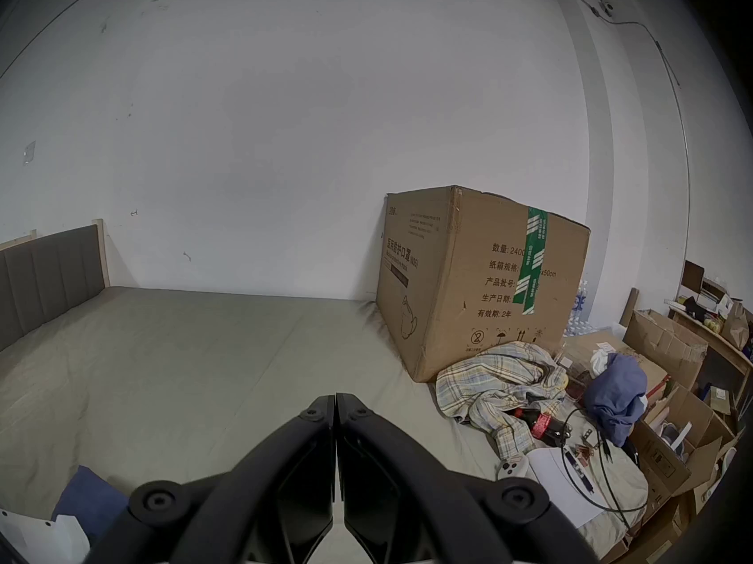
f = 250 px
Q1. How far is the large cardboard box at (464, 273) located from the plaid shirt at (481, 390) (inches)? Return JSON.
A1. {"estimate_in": 10.9}

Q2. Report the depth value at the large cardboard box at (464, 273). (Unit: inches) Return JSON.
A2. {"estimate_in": 20.8}

